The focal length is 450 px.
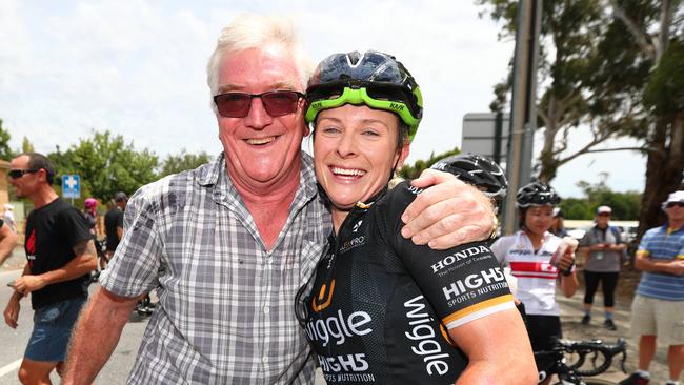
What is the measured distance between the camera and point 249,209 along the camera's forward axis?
1.82 metres

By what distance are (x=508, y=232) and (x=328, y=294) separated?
4787mm

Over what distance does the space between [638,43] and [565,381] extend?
15.3 meters

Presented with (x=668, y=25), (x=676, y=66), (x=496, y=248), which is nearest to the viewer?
(x=496, y=248)

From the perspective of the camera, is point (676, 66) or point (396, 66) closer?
point (396, 66)

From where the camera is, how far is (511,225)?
5637 mm

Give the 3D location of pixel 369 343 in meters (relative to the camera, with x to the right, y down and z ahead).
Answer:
(0.08, 0.43, 1.27)

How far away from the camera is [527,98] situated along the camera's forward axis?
224 inches

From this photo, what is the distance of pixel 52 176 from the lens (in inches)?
175

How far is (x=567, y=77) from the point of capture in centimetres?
1783

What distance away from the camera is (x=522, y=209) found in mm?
4820

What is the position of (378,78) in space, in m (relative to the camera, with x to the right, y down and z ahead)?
(0.13, -0.41, 1.59)

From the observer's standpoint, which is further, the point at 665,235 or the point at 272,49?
the point at 665,235

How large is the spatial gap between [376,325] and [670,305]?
5.51 meters

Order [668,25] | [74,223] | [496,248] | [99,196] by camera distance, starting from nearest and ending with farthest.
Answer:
1. [74,223]
2. [496,248]
3. [668,25]
4. [99,196]

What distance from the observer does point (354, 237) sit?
1.40 meters

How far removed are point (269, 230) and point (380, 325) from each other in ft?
2.30

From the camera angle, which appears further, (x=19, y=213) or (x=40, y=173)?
(x=19, y=213)

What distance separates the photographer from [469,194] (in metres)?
1.31

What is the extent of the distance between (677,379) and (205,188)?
574cm

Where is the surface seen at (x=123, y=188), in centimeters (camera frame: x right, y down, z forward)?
(-2144, -36, 4378)

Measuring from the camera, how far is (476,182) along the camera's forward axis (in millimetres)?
1959

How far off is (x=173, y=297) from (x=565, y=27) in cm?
1953
